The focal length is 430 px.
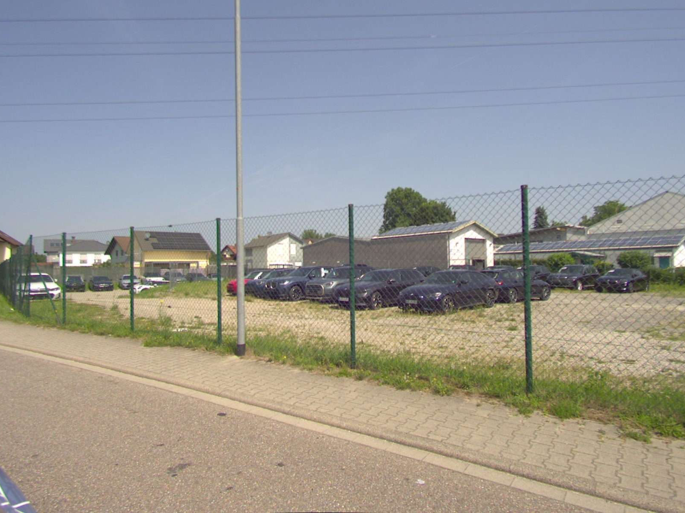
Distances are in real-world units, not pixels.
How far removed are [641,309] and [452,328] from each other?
8781mm

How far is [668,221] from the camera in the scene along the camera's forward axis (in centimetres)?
5943

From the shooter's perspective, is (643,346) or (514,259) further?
(514,259)

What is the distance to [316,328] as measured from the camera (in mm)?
12137

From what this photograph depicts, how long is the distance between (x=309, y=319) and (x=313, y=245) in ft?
137

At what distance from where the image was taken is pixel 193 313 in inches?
655

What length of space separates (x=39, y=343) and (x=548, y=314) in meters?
14.2

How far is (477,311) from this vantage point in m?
14.7

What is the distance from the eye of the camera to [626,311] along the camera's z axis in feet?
49.5

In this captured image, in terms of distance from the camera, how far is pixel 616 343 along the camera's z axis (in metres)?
9.53

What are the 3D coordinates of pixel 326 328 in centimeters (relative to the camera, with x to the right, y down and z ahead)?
(-47, 198, 1209)

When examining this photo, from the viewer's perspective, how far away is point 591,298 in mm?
21351

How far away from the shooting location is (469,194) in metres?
4.62

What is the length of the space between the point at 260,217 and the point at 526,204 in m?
3.60

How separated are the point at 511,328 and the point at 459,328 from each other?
1453 millimetres

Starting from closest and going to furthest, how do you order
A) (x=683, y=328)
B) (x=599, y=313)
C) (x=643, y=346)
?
(x=643, y=346), (x=683, y=328), (x=599, y=313)

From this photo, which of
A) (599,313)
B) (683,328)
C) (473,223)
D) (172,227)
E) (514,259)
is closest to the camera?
(172,227)

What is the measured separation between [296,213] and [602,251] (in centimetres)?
5651

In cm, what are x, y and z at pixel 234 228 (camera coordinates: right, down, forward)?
(-159, -40, 619)

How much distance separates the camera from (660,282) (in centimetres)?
2799

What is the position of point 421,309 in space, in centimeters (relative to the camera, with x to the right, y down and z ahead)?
(264, 173, 1442)

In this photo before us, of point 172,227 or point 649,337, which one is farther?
point 649,337

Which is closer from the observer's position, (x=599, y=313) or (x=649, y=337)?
(x=649, y=337)
